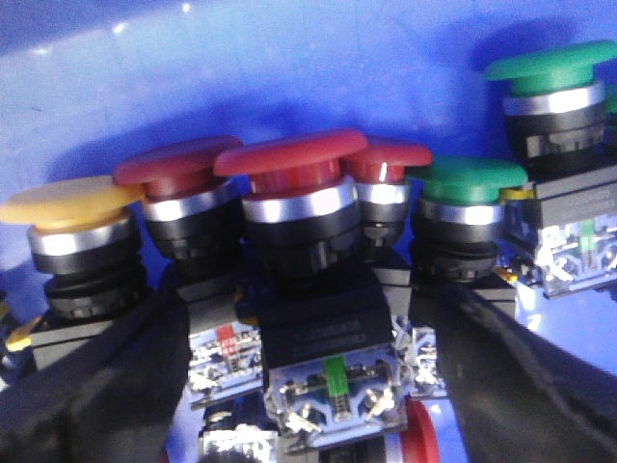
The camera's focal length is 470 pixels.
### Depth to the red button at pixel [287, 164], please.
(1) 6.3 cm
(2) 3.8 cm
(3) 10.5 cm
(3) 10.5 cm

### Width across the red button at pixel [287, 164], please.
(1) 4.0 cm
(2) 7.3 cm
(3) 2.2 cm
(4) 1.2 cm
(4) 1.2 cm

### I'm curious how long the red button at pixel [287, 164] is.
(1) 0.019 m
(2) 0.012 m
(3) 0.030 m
(3) 0.030 m

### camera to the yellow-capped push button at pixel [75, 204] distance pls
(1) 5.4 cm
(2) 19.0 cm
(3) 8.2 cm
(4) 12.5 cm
(4) 12.5 cm

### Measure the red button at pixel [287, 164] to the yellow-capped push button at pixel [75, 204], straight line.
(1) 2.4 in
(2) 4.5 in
(1) 2.4 in

